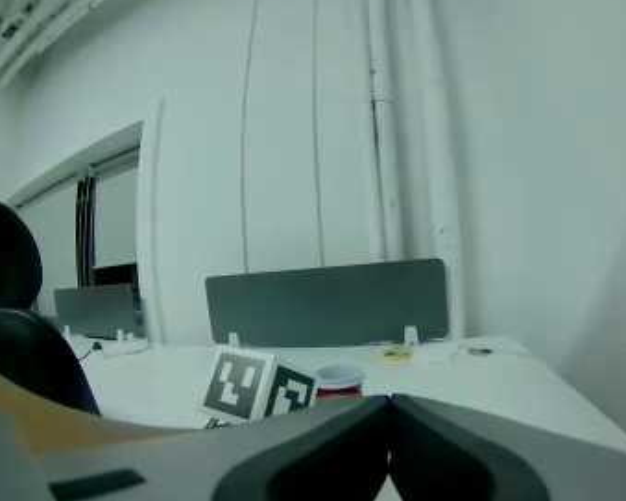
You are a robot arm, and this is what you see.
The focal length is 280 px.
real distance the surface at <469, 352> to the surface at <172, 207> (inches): 49.1
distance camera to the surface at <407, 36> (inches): 36.2
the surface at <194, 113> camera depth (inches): 47.7
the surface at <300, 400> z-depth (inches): 9.6
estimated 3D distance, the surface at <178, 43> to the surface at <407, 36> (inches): 46.0
